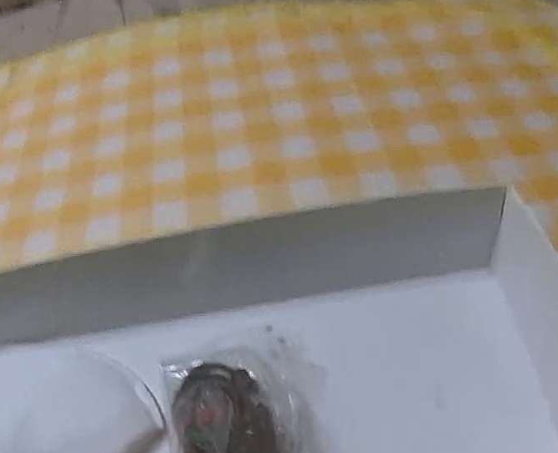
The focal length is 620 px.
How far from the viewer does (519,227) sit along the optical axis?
0.839 ft

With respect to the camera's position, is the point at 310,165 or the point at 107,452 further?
the point at 310,165

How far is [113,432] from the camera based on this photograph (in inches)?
9.81

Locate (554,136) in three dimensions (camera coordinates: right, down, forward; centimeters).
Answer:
(17.3, -6.2, 36.5)

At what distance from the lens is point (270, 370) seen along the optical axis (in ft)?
0.864

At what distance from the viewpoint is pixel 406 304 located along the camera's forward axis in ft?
0.923

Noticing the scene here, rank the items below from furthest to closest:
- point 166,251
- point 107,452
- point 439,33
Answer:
point 439,33 > point 166,251 > point 107,452

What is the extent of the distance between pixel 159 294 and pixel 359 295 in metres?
0.092

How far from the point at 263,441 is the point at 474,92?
11.19 inches

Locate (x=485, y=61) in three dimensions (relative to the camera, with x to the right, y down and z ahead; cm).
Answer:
(15.0, -12.4, 42.8)

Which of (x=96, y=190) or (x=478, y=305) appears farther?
(x=96, y=190)

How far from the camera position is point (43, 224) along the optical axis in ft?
1.177

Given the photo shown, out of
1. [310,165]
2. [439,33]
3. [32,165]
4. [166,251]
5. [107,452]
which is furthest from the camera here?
[439,33]

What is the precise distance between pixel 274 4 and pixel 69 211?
0.856 feet

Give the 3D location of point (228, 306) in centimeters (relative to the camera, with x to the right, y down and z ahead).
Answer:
(-2.3, 3.7, 28.7)

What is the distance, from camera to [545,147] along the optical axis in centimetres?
35.9

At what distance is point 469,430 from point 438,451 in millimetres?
16

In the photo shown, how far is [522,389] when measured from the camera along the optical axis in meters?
0.245

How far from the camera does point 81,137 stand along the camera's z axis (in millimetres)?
414

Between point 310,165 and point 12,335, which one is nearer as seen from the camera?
point 12,335

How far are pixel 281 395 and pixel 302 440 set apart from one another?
2.2 cm

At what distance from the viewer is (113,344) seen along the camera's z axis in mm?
282

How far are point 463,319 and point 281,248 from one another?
0.290ft
